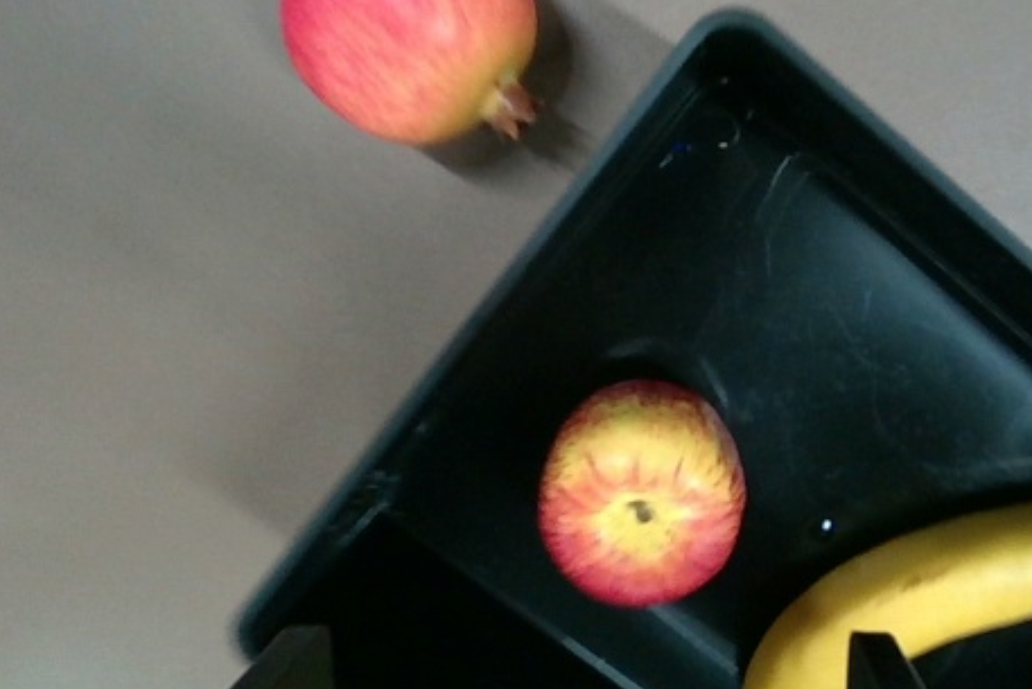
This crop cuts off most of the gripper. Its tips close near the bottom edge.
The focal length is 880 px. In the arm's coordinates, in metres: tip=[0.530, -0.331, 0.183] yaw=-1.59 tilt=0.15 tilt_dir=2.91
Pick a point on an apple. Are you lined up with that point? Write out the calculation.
Apple: at (644, 486)
Spot straight below the gripper: (623, 454)
Gap right in the image: about 0.007 m
Gap up in the image: about -0.011 m
Image right, in the arm's axes = (cos(yaw), sin(yaw)) = (cos(-1.59), sin(-1.59)) = (-0.019, -1.000)
Image up, in the arm's axes = (-sin(yaw), cos(yaw)) = (1.000, -0.019)
Move = gap right * image right + gap up * image up = 0.007 * (-0.019, -1.000) + (-0.011) * (1.000, -0.019) = (-0.011, -0.007) m
Goal = tip + move = (0.530, -0.331) + (-0.011, -0.007) = (0.519, -0.338) m
Distance to move = sqrt((-0.011)^2 + (-0.007)^2) = 0.013 m
Lined up (within 0.02 m)? 0.013 < 0.02, so yes
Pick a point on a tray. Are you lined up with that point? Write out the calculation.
Tray: at (755, 249)
Spot straight below the gripper: (623, 454)
Gap right in the image: about 0.048 m
Gap up in the image: about 0.058 m
Image right, in the arm's axes = (cos(yaw), sin(yaw)) = (cos(-1.59), sin(-1.59)) = (-0.019, -1.000)
Image up, in the arm's axes = (-sin(yaw), cos(yaw)) = (1.000, -0.019)
Move = gap right * image right + gap up * image up = 0.048 * (-0.019, -1.000) + 0.058 * (1.000, -0.019) = (0.057, -0.049) m
Goal = tip + move = (0.530, -0.331) + (0.057, -0.049) = (0.587, -0.380) m
Distance to move = sqrt(0.057^2 + (-0.049)^2) = 0.075 m
Lined up (within 0.02 m)? 0.075 >= 0.02, so no
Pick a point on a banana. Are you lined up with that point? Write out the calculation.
Banana: at (976, 574)
Spot straight below the gripper: (623, 454)
Gap right in the image: about 0.126 m
Gap up in the image: about -0.059 m
Image right, in the arm's axes = (cos(yaw), sin(yaw)) = (cos(-1.59), sin(-1.59)) = (-0.019, -1.000)
Image up, in the arm's axes = (-sin(yaw), cos(yaw)) = (1.000, -0.019)
Move = gap right * image right + gap up * image up = 0.126 * (-0.019, -1.000) + (-0.059) * (1.000, -0.019) = (-0.061, -0.125) m
Goal = tip + move = (0.530, -0.331) + (-0.061, -0.125) = (0.469, -0.456) m
Distance to move = sqrt((-0.061)^2 + (-0.125)^2) = 0.139 m
Lined up (within 0.02 m)? 0.139 >= 0.02, so no
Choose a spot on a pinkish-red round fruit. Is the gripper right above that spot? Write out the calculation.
Pinkish-red round fruit: at (407, 12)
Spot straight below the gripper: (623, 454)
Gap right in the image: about -0.057 m
Gap up in the image: about 0.136 m
Image right, in the arm's axes = (cos(yaw), sin(yaw)) = (cos(-1.59), sin(-1.59)) = (-0.019, -1.000)
Image up, in the arm's axes = (-sin(yaw), cos(yaw)) = (1.000, -0.019)
Move = gap right * image right + gap up * image up = -0.057 * (-0.019, -1.000) + 0.136 * (1.000, -0.019) = (0.137, 0.054) m
Goal = tip + move = (0.530, -0.331) + (0.137, 0.054) = (0.667, -0.277) m
Distance to move = sqrt(0.137^2 + 0.054^2) = 0.147 m
Lined up (within 0.02 m)? 0.147 >= 0.02, so no
